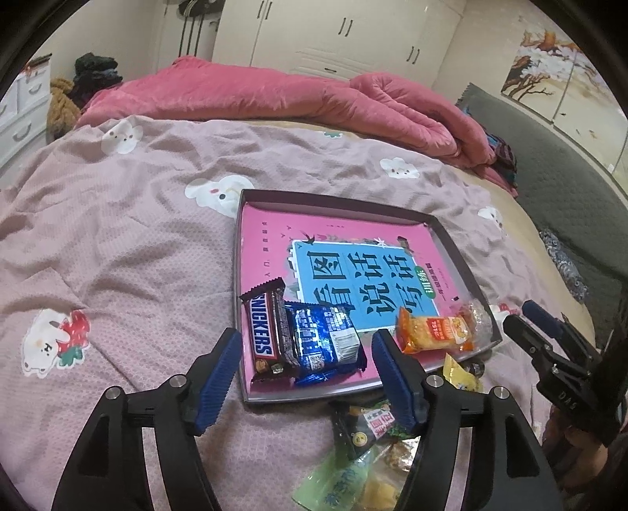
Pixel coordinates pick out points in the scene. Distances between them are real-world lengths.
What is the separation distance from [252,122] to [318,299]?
1.647 ft

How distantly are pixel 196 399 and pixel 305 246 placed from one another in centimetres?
22.1

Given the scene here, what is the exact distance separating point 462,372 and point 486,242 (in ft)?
1.064

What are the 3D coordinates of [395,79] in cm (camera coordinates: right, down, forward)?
(36.4, -80.3, 74.4)

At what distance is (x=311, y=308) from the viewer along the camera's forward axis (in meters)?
0.198

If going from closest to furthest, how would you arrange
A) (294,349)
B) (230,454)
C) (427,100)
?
1. (230,454)
2. (294,349)
3. (427,100)

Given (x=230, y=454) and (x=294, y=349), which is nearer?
(x=230, y=454)

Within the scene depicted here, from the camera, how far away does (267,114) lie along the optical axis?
529 millimetres

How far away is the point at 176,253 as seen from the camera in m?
0.214

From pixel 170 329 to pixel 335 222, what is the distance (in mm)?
234

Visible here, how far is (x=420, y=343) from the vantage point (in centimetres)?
20.2

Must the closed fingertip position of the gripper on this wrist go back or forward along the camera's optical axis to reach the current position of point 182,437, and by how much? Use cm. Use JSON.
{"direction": "back", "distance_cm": 8.1}

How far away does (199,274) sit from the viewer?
0.209m

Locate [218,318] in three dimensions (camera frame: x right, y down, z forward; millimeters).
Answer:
(-76, 41, 191)

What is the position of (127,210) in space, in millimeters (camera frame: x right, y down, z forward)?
(-213, -68, 220)

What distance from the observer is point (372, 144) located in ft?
1.589

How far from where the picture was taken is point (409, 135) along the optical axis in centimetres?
66.1

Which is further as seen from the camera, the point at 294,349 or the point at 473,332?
the point at 473,332

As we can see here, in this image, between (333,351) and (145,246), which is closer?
(333,351)

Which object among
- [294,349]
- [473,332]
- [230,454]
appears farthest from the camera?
[473,332]

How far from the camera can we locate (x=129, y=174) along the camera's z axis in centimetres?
25.6

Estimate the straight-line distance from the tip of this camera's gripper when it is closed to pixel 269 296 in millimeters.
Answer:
69

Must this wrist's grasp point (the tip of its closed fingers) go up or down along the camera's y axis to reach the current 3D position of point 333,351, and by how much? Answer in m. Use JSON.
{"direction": "down", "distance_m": 0.028}

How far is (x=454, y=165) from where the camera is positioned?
2.845ft

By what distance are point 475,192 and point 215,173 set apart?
65.6 cm

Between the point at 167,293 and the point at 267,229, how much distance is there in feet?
0.431

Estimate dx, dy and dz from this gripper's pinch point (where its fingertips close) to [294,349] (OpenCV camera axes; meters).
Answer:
(-0.010, 0.025, 0.042)
